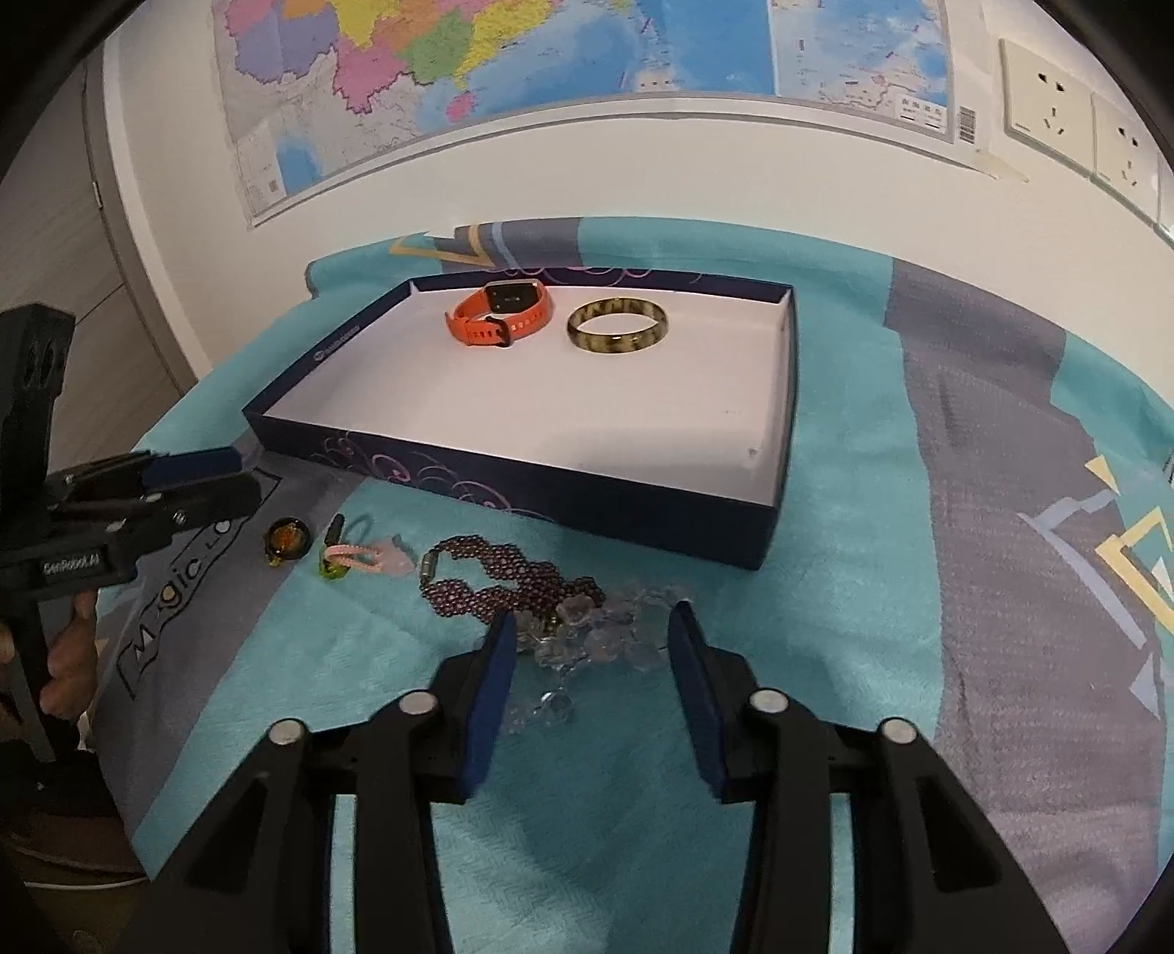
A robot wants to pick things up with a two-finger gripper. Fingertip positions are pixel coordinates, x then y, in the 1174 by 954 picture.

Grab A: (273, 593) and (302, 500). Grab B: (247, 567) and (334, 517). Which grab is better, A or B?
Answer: A

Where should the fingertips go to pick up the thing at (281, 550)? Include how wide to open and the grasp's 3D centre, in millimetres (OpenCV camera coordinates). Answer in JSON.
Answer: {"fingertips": [[281, 577], [296, 511]], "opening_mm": 40, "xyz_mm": [-140, 16, 175]}

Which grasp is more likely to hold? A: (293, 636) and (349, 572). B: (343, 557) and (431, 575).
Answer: B

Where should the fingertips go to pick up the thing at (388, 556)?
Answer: [[347, 589], [429, 526]]

